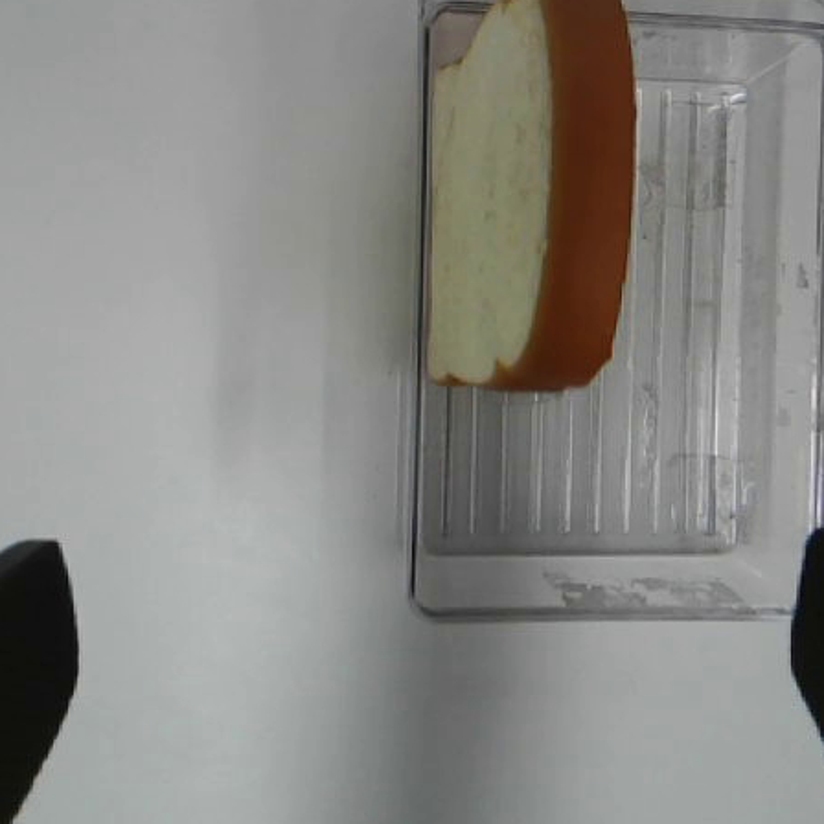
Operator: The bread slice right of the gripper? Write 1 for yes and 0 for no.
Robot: 1
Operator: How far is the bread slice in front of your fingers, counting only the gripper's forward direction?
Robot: Still 107 millimetres.
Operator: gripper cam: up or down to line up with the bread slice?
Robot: Should be up.
